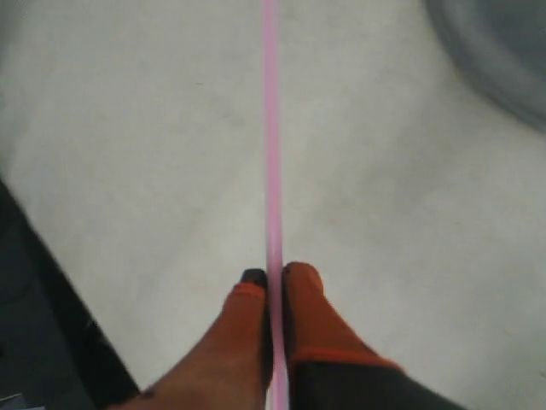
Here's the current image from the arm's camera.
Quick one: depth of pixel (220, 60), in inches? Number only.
13.1
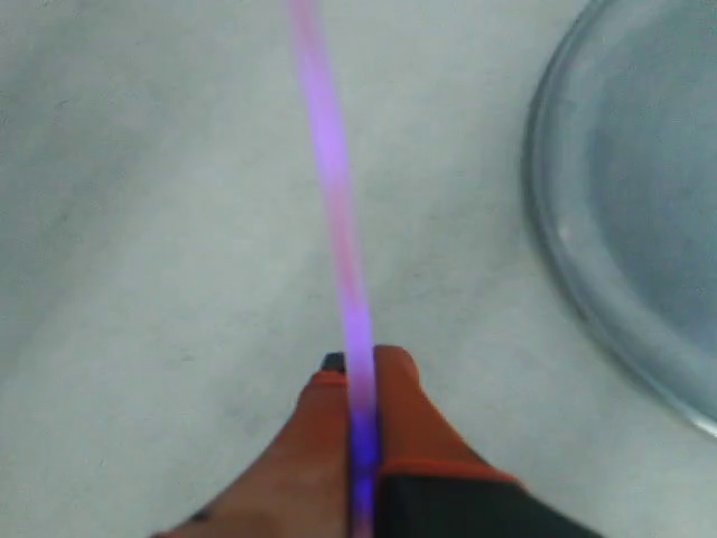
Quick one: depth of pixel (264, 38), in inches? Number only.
13.4
